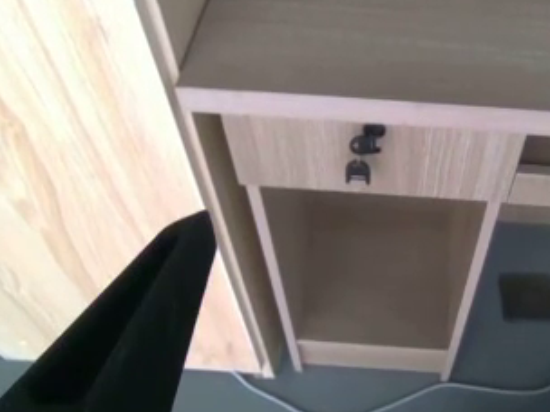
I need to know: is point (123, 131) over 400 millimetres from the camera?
yes
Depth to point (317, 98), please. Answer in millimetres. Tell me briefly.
Close to 545 millimetres.
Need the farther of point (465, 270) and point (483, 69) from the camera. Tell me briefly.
Point (465, 270), by depth.
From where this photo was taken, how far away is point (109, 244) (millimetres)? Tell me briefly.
Looks like 790 millimetres.
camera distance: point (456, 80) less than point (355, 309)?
yes
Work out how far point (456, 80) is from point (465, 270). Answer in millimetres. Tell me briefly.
372 millimetres
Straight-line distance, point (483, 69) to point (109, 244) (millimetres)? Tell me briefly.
Around 498 millimetres.
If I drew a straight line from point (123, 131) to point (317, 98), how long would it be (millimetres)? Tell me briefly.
roughly 198 millimetres
